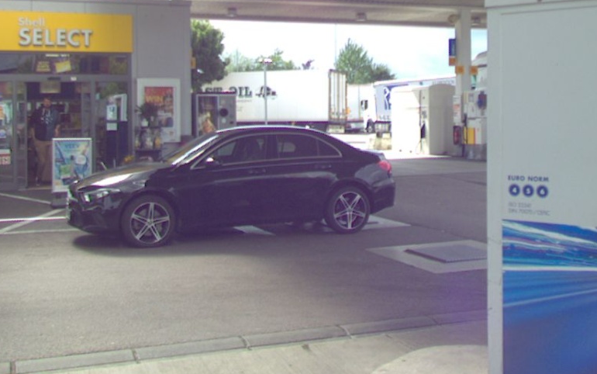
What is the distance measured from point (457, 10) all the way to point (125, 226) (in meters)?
18.8

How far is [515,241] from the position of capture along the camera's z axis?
32.0ft

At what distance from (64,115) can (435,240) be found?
13.7 meters

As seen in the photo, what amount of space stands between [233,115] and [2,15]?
536cm

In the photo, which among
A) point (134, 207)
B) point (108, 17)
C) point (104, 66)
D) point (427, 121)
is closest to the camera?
point (134, 207)

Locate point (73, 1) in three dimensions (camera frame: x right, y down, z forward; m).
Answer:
(-4.80, -3.82, 16.16)

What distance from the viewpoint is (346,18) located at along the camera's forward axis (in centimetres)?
2844

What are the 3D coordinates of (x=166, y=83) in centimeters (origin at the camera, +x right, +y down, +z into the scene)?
(-291, -221, 1687)

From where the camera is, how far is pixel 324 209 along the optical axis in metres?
10.5

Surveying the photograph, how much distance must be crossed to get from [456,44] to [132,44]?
13.0 metres

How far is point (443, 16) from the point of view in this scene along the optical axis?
2816cm

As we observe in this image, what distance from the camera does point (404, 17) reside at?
92.9 ft

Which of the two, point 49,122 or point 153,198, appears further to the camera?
point 49,122

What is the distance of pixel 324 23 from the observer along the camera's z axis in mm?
29232

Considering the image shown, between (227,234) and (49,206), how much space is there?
16.3ft

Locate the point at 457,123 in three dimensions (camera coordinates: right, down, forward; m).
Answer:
(5.37, -2.09, 26.14)

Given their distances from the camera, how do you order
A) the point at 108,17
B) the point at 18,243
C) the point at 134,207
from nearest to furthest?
the point at 134,207 → the point at 18,243 → the point at 108,17

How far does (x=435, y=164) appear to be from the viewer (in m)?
23.6

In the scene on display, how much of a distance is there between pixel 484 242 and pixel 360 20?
1894 cm

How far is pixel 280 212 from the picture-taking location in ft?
33.2

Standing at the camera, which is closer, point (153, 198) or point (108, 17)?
point (153, 198)

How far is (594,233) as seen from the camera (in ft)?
34.3

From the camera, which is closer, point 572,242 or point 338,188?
point 572,242
